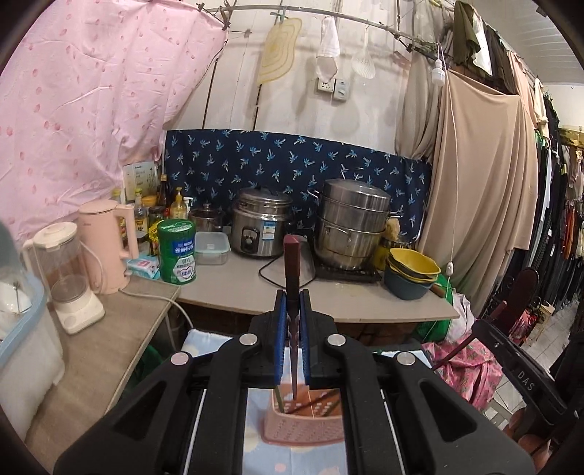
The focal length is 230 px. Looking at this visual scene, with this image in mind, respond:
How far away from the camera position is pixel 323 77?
0.809m

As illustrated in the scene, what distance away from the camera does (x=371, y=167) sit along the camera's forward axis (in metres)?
1.065

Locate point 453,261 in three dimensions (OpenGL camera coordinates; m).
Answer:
(1.000, -0.152, -1.132)

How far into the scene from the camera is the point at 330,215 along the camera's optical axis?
81.2cm

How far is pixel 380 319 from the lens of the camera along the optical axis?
661mm

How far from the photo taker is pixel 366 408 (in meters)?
0.046

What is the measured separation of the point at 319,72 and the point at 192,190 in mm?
866

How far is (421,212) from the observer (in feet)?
3.456

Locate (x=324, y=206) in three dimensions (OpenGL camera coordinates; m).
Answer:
(0.120, 0.113, -0.838)

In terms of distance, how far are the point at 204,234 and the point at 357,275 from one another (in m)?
0.645

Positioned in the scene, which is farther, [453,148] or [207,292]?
[453,148]

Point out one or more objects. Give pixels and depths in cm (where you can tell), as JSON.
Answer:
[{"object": "dark red chopstick", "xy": [292, 263]}, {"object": "pink perforated utensil basket", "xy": [302, 428], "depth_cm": 24.5}, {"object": "pink kettle", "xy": [106, 244], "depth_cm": 43.7}, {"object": "rice cooker", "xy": [261, 227], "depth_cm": 84.8}, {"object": "blender", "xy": [69, 277]}, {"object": "steel steamer pot", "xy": [352, 223], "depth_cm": 77.8}]

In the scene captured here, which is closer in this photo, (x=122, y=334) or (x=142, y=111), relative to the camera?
(x=122, y=334)

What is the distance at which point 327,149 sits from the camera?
3.365 feet

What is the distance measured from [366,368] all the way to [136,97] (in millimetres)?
1053

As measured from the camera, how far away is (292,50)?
27.70 inches

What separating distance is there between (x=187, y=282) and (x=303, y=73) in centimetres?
114.6

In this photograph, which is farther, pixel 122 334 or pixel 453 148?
pixel 453 148
